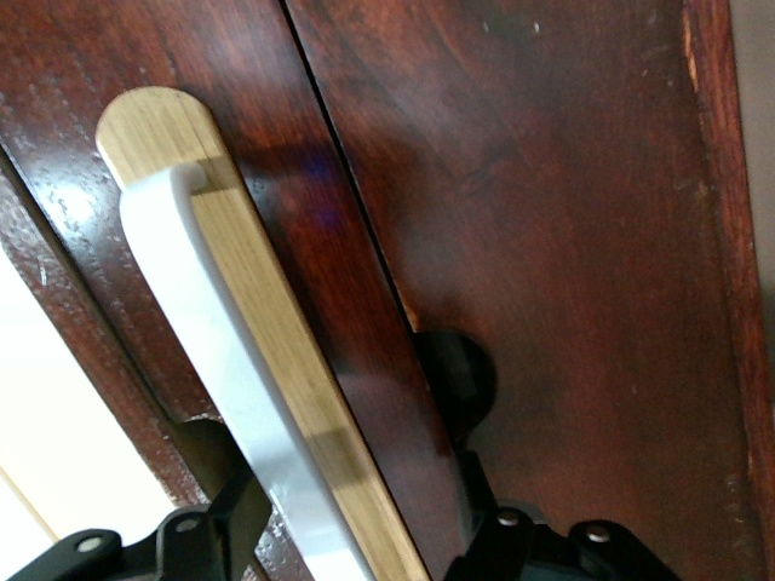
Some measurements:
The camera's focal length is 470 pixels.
Relative to the jaws and in their own frame, the white bar is three centimetres left, five centimetres up and five centimetres back.
For the fingers to line up with the strip, the hand should shift two centimetres left.
To face the strip head-on, the arm should shift in its camera frame up.
